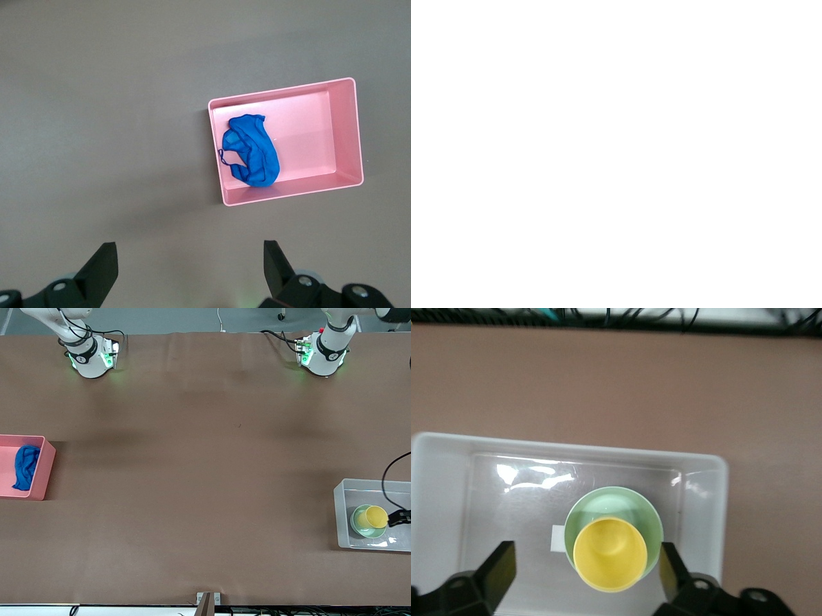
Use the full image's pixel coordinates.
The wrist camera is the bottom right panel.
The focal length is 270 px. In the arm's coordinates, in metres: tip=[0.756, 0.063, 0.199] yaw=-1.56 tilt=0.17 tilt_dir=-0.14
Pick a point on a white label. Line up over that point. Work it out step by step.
White label: at (557, 539)
Where the gripper would land: (593, 519)
Offset right in the image ~ -0.048 m
Offset up in the image ~ -0.029 m
Image right, in the arm's axes = (cos(yaw), sin(yaw)) = (cos(-1.56), sin(-1.56)) = (0.011, -1.000)
Image up, in the arm's axes = (-sin(yaw), cos(yaw)) = (1.000, 0.011)
Move = offset right * image right + offset up * image up = -0.048 * (0.011, -1.000) + (-0.029) * (1.000, 0.011) = (-0.030, 0.048) m
Goal = tip + move = (0.756, 0.063) + (-0.030, 0.048) = (0.726, 0.111) m
Length of the move = sqrt((-0.030)**2 + 0.048**2) = 0.057 m
Lined up before the move (within 0.02 m)? 0.057 >= 0.02, so no
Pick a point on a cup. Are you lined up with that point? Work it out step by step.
Cup: at (610, 554)
Where the gripper would land: (593, 519)
Offset right in the image ~ 0.023 m
Offset up in the image ~ -0.046 m
Image right, in the arm's axes = (cos(yaw), sin(yaw)) = (cos(-1.56), sin(-1.56)) = (0.011, -1.000)
Image up, in the arm's axes = (-sin(yaw), cos(yaw)) = (1.000, 0.011)
Move = offset right * image right + offset up * image up = 0.023 * (0.011, -1.000) + (-0.046) * (1.000, 0.011) = (-0.046, -0.024) m
Goal = tip + move = (0.756, 0.063) + (-0.046, -0.024) = (0.710, 0.039) m
Length of the move = sqrt((-0.046)**2 + (-0.024)**2) = 0.052 m
Lined up (within 0.02 m)? 0.052 >= 0.02, so no
